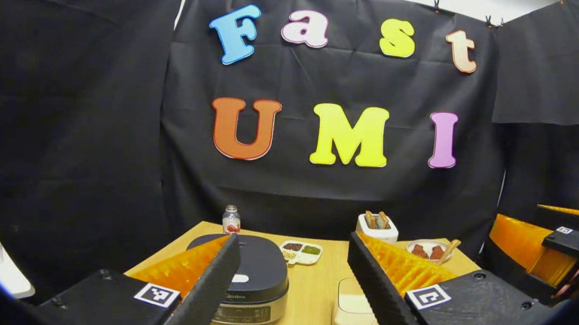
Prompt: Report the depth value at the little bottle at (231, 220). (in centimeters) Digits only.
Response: 75.5

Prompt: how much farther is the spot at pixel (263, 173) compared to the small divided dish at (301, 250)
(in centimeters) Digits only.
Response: 23.0

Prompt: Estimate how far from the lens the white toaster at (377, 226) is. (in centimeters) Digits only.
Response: 73.7

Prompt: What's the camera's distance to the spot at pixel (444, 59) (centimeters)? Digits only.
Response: 88.4

